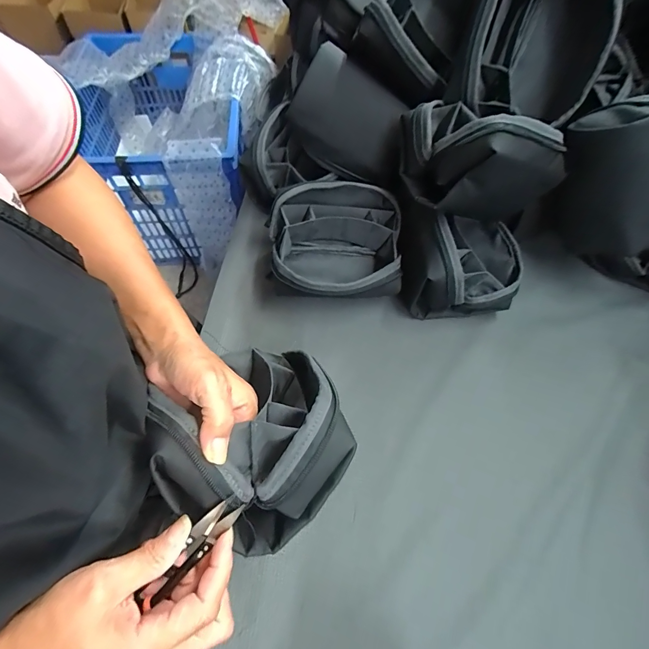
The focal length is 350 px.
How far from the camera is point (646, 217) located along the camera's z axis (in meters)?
0.415

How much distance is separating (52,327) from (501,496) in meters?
0.425

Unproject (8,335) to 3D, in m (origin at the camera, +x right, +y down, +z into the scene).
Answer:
(-0.138, 0.005, 0.155)

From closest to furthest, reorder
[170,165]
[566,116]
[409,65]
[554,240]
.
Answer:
1. [566,116]
2. [409,65]
3. [554,240]
4. [170,165]

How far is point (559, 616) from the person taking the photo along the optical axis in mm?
335

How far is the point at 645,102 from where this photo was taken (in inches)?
14.06

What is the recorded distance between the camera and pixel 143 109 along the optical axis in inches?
85.48

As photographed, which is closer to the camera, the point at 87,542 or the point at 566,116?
the point at 87,542

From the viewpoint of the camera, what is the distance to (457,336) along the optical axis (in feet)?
1.526

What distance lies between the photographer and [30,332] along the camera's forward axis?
0.162 metres

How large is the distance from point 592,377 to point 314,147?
47.8 cm

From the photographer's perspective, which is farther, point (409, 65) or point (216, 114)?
point (216, 114)

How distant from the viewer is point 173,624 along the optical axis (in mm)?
189

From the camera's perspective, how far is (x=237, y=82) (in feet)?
5.005

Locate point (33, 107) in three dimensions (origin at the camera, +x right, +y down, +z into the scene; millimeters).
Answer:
(-186, -139, 226)

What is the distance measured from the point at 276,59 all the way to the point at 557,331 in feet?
6.603

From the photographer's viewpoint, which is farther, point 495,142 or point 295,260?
point 295,260

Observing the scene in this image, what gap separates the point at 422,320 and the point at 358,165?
0.765ft

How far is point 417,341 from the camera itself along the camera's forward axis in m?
0.461

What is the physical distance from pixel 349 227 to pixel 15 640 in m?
0.451

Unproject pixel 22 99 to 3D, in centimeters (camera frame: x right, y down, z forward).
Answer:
(-18.6, -13.9, 21.8)

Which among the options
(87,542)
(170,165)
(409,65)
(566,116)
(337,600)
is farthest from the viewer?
(170,165)

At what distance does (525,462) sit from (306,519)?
11.09 inches
